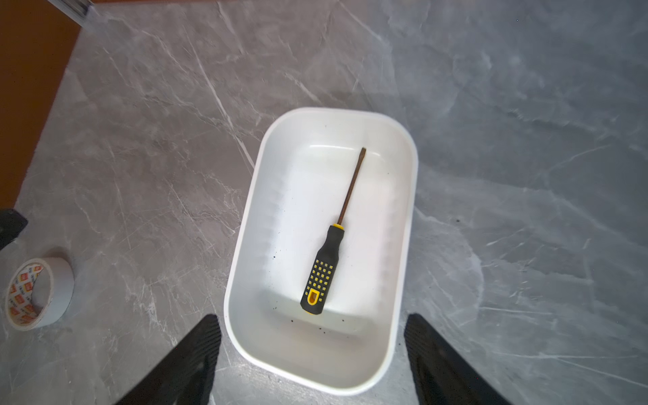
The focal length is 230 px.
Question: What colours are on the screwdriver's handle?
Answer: The handle is black with yellow details.

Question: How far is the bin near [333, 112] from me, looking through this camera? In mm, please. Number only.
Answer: 247

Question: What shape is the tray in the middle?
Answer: Rectangular with rounded corners

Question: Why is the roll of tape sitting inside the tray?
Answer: It isn't; it's outside, to the left.

